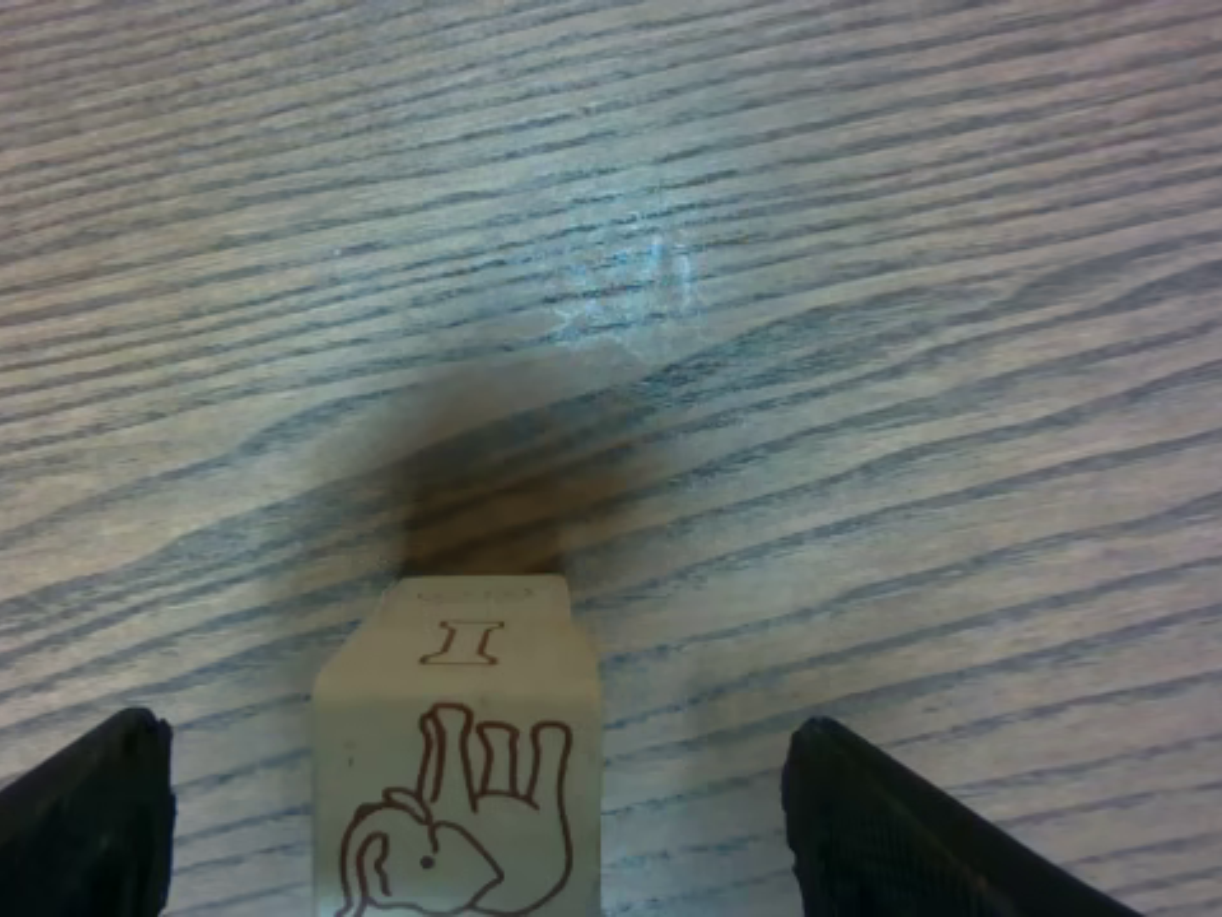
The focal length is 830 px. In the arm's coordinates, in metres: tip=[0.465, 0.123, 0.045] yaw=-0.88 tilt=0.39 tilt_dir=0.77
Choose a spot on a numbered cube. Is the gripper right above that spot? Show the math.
Numbered cube: at (456, 696)
Spot straight below the gripper: (495, 758)
Offset right in the image: about -0.005 m
Offset up in the image: about 0.010 m
Image right, in the arm's axes = (cos(yaw), sin(yaw)) = (cos(-0.88), sin(-0.88)) = (0.637, -0.771)
Image up, in the arm's axes = (-sin(yaw), cos(yaw)) = (0.771, 0.637)
Move = offset right * image right + offset up * image up = -0.005 * (0.637, -0.771) + 0.010 * (0.771, 0.637) = (0.005, 0.010) m
Goal = tip + move = (0.465, 0.123) + (0.005, 0.010) = (0.470, 0.133) m
Length of the move = sqrt(0.005^2 + 0.010^2) = 0.011 m
Lined up (within 0.02 m)? 0.011 < 0.02, so yes
